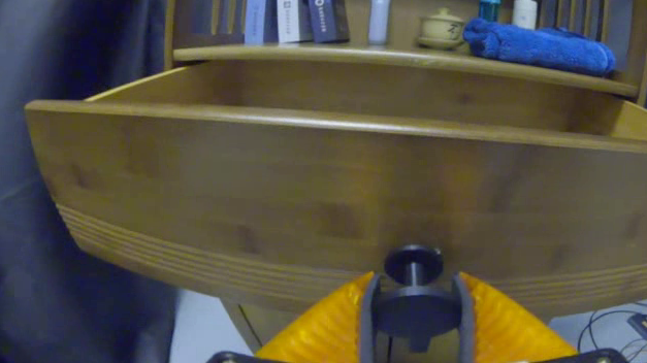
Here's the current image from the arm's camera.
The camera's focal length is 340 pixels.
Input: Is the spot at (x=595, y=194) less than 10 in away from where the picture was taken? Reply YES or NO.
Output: YES
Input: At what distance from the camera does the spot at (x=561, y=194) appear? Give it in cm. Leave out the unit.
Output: 11.6
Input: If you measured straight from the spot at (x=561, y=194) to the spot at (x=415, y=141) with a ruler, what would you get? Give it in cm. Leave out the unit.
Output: 7.0
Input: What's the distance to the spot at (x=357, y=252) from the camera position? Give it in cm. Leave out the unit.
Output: 14.9
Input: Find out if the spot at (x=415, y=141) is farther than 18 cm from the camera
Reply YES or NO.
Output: NO
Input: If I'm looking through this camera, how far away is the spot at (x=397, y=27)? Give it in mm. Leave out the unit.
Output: 568
